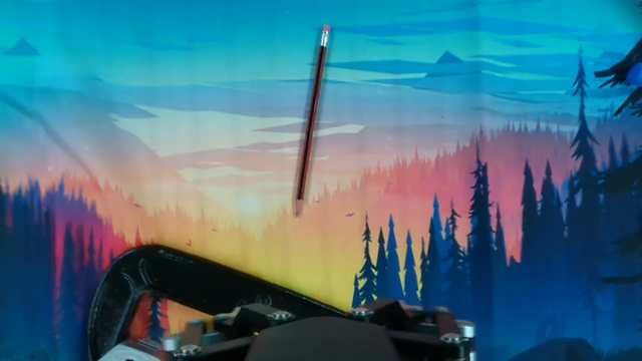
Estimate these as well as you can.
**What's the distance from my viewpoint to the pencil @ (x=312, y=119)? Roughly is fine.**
About 44 centimetres

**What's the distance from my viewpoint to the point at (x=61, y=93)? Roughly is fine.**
About 44 centimetres

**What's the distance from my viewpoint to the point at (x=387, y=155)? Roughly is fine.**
About 45 centimetres

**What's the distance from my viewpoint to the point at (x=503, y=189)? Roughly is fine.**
About 45 centimetres

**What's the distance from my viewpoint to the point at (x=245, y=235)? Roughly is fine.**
About 45 centimetres

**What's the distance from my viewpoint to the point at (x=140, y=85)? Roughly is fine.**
About 44 centimetres

